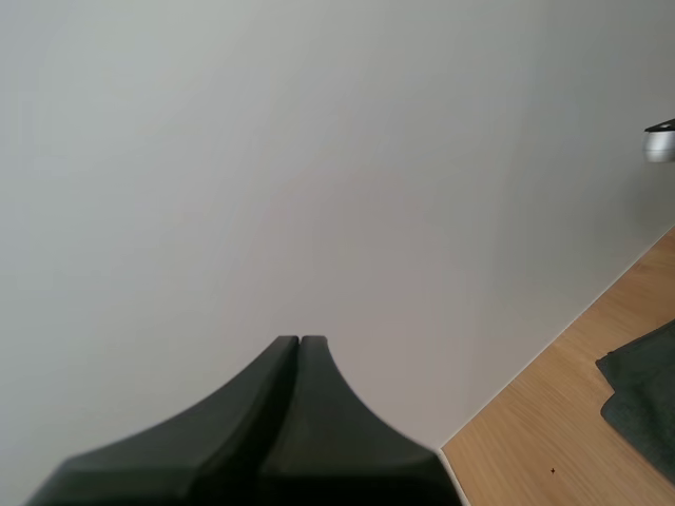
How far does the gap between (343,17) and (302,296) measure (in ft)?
0.843

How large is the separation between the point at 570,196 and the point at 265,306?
1.124ft

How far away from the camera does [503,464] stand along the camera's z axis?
17.91 inches

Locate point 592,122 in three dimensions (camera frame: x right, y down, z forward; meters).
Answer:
(0.251, -0.130, 0.412)

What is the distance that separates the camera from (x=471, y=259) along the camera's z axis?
443mm

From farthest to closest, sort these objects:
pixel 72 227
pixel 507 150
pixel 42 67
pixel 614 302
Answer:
pixel 614 302 > pixel 507 150 > pixel 72 227 > pixel 42 67

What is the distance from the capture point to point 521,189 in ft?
1.390

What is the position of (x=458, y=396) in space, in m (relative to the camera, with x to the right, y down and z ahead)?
(0.141, 0.182, 0.508)

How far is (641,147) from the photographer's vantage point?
0.432 m

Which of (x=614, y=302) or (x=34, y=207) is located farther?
(x=614, y=302)

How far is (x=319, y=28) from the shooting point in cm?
33.4

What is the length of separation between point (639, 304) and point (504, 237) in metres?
0.170

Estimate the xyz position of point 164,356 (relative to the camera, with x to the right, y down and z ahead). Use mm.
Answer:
(-184, 108, 415)

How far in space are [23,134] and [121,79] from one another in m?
0.090

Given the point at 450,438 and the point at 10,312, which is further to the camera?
the point at 450,438

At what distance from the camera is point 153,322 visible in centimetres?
40.0

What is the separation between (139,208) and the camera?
35.9 cm

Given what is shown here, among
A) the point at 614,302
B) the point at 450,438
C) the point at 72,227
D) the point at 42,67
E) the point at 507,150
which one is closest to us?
the point at 42,67

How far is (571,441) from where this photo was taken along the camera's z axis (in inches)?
16.37

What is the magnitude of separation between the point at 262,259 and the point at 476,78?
0.860 ft

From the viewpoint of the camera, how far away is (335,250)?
40.8 centimetres

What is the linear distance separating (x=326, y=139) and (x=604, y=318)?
0.377m

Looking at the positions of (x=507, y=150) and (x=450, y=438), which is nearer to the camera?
(x=507, y=150)
